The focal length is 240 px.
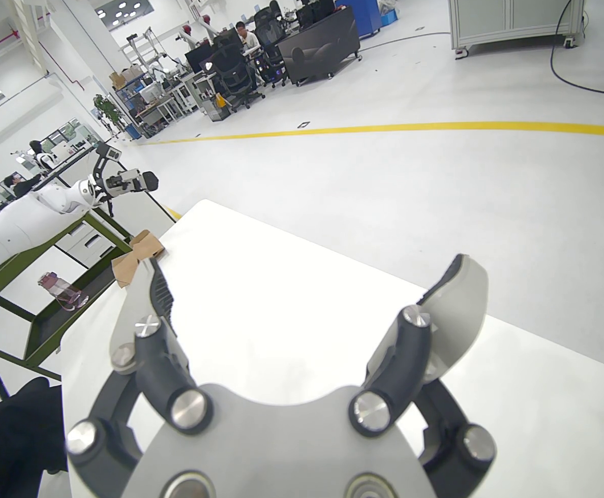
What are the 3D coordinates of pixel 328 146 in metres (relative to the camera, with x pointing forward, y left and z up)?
(1.962, -0.211, 0.855)

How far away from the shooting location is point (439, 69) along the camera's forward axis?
82.72 inches

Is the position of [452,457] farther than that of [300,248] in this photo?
No

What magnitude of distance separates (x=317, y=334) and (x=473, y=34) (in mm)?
2821

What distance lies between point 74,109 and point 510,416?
6626 mm

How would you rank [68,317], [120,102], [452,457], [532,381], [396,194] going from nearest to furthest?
[452,457] < [532,381] < [68,317] < [396,194] < [120,102]

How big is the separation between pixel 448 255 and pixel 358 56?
3173 millimetres

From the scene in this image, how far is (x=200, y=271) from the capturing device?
556mm

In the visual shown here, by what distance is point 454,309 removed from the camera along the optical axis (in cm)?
7.9

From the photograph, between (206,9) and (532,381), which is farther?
(206,9)

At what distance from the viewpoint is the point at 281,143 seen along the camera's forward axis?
7.590 ft

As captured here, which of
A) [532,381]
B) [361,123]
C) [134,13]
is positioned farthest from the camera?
[134,13]

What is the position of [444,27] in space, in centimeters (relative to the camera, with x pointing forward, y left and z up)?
(264.0, -172.0, 265.3)

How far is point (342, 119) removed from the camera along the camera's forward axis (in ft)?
7.067

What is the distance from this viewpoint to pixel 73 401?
0.450m

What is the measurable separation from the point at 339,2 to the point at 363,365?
4680 millimetres

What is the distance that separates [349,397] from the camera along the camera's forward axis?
0.062 m

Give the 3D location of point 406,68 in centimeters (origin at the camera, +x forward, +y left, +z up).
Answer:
(235.8, -107.6, 186.1)

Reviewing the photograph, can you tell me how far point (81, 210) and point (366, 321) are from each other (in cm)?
74.4

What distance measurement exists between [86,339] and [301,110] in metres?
2.787

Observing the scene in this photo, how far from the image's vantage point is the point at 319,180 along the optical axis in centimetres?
170.4

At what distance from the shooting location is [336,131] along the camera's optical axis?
2.071 metres

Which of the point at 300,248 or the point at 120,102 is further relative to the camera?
the point at 120,102
